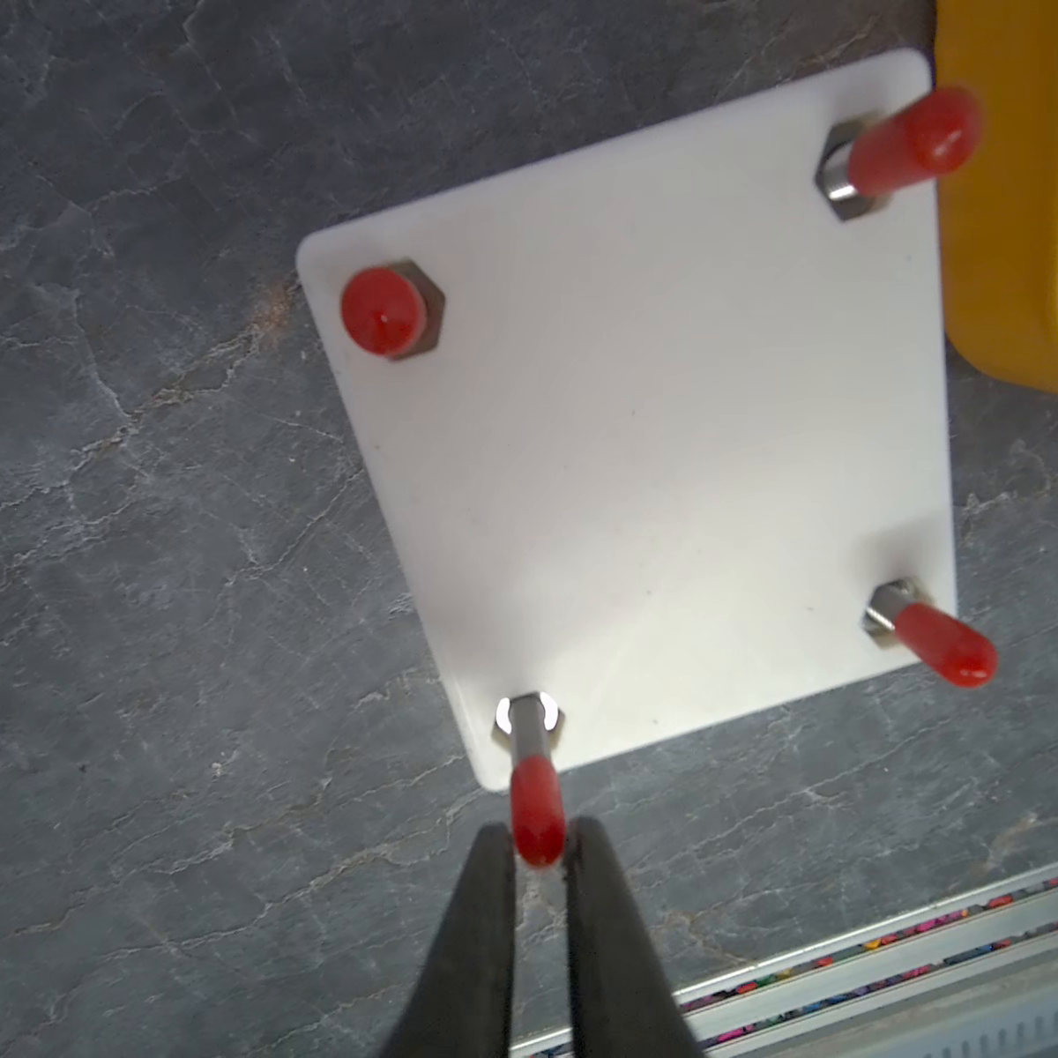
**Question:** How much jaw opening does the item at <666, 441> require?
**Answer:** Around 10.5 centimetres

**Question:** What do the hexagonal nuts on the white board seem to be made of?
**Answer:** Shiny metal

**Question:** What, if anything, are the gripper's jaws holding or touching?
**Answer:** The jaws are at the red tip of one of the posts on the white board.

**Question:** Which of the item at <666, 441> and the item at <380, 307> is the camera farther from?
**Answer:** The item at <666, 441>

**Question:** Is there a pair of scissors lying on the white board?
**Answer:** No

